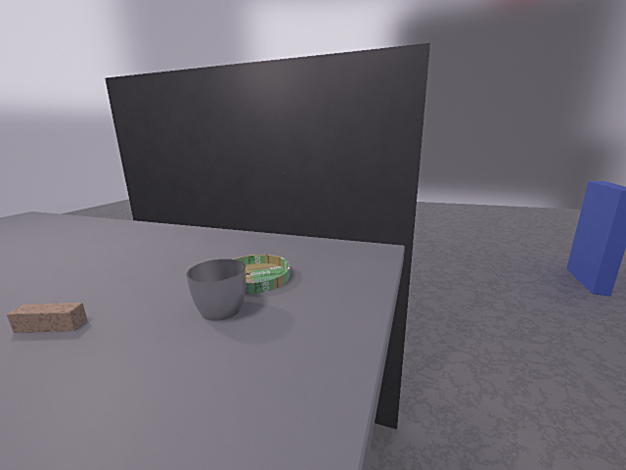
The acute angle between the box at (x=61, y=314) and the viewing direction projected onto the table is 89 deg.
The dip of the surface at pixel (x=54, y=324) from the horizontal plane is 90 deg.
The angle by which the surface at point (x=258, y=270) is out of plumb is 90 deg.
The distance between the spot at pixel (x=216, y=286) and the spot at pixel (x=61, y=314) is 15.9 centimetres.
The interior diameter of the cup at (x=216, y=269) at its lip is 5.8 centimetres.
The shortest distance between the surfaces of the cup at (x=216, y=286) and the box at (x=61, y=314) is 11.2 centimetres.
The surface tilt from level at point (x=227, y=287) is 87 deg.
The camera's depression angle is 18 deg.
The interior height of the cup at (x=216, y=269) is 4.4 centimetres.
